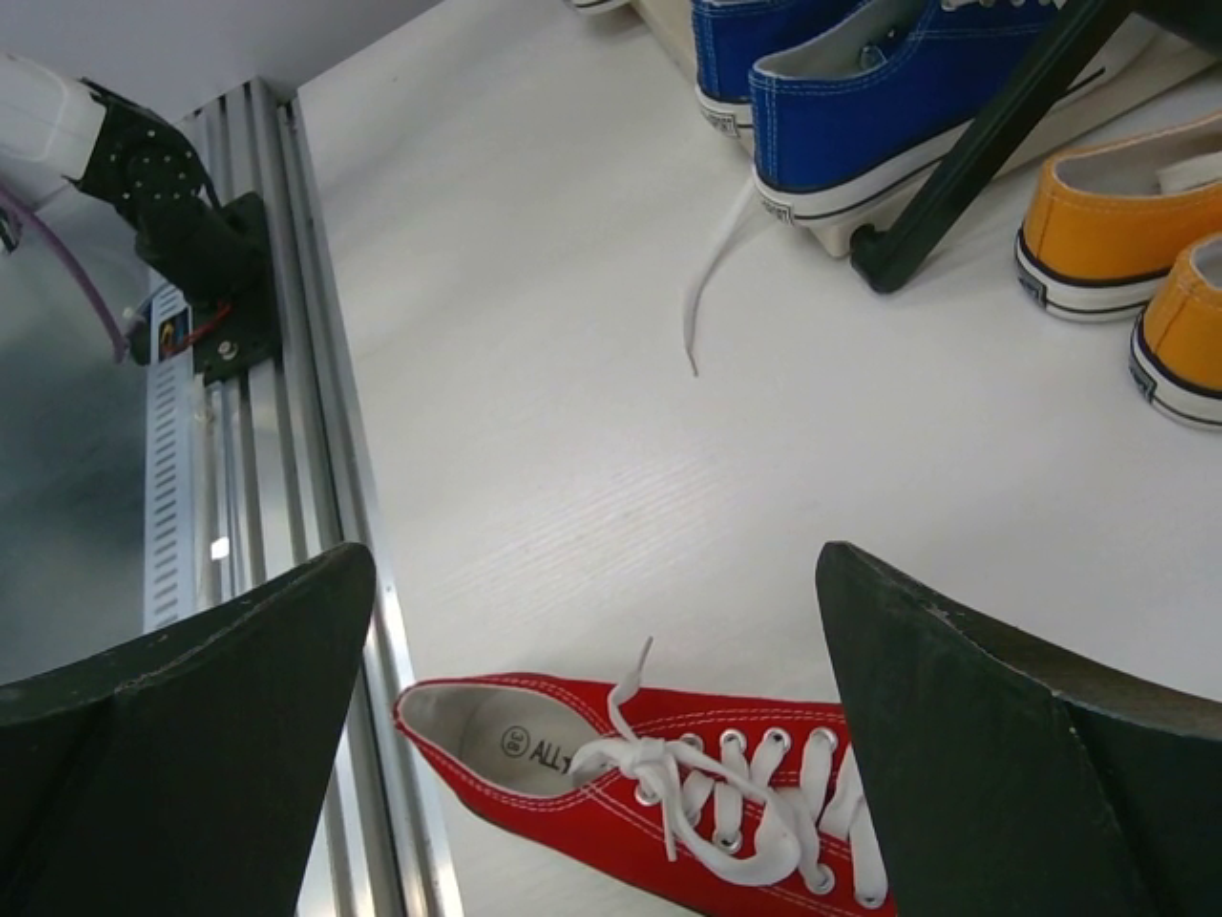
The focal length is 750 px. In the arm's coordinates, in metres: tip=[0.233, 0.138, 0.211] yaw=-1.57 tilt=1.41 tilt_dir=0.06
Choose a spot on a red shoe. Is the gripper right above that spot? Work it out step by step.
Red shoe: at (711, 831)
Where the gripper would land: (720, 717)
Error right in the picture ≈ -0.005 m
Error up in the picture ≈ -0.039 m
Picture right, in the arm's axes = (cos(yaw), sin(yaw)) = (cos(-1.57), sin(-1.57)) = (0.001, -1.000)
Picture up, in the arm's axes = (-sin(yaw), cos(yaw)) = (1.000, 0.001)
Move = error right · picture right + error up · picture up = -0.005 · (0.001, -1.000) + (-0.039) · (1.000, 0.001) = (-0.039, 0.005) m
New position = tip + move = (0.233, 0.138) + (-0.039, 0.005) = (0.194, 0.143) m
Distance to move = √((-0.039)² + 0.005²) = 0.039 m
Lined up (within 0.02 m)? 0.039 ≥ 0.02, so no
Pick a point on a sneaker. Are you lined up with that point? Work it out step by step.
Sneaker: at (1177, 335)
Where the gripper would land: (720, 717)
Error right in the picture ≈ 0.190 m
Error up in the picture ≈ 0.131 m
Picture right, in the arm's axes = (cos(yaw), sin(yaw)) = (cos(-1.57), sin(-1.57)) = (0.001, -1.000)
Picture up, in the arm's axes = (-sin(yaw), cos(yaw)) = (1.000, 0.001)
Move = error right · picture right + error up · picture up = 0.190 · (0.001, -1.000) + 0.131 · (1.000, 0.001) = (0.131, -0.190) m
New position = tip + move = (0.233, 0.138) + (0.131, -0.190) = (0.364, -0.052) m
Distance to move = √(0.131² + (-0.190)²) = 0.231 m
Lined up (within 0.02 m)? 0.231 ≥ 0.02, so no
